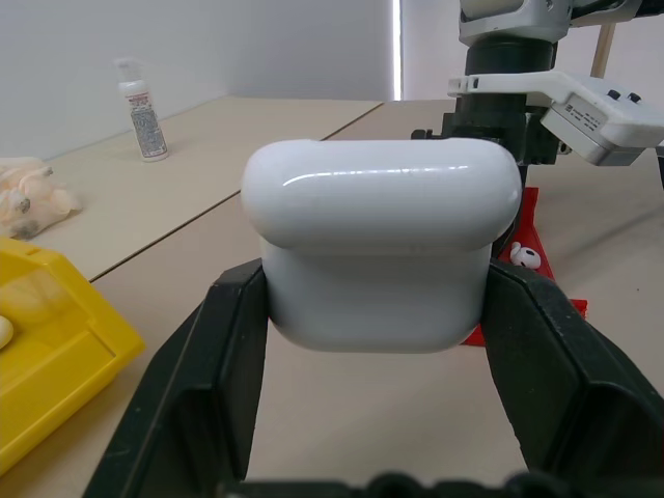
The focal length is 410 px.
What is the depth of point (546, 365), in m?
0.066
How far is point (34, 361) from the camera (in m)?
0.240
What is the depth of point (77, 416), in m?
0.204
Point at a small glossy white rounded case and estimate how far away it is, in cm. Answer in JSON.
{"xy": [379, 230], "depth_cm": 7.4}
